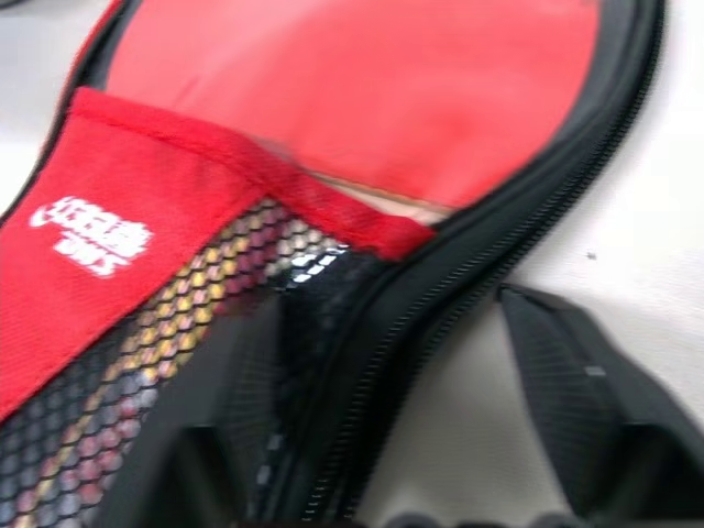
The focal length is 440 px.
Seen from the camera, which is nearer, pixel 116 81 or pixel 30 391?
pixel 30 391

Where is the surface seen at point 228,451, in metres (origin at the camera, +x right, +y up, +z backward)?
(-0.018, -0.028, -0.065)

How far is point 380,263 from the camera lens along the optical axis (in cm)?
10.1

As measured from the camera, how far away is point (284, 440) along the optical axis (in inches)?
3.69

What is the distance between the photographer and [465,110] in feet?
0.38

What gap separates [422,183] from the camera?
0.364 ft

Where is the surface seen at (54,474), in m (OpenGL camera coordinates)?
(-0.065, -0.047, -0.095)

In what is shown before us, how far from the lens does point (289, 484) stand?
9.1 cm

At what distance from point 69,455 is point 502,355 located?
0.10 meters

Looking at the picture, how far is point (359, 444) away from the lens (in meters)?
0.09

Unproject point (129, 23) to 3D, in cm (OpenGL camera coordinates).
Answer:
(-8.4, 9.3, -16.7)

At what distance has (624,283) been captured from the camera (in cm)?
10.5

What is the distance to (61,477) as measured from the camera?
95 millimetres

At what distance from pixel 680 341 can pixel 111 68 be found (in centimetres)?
19.5

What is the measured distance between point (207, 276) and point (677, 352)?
0.11m

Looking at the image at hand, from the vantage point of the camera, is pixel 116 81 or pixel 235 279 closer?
pixel 235 279

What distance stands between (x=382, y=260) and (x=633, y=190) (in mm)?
69

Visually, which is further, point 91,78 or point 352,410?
point 91,78

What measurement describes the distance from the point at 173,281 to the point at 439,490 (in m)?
0.08

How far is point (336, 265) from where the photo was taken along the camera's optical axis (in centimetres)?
10.3

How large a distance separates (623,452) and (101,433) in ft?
0.34
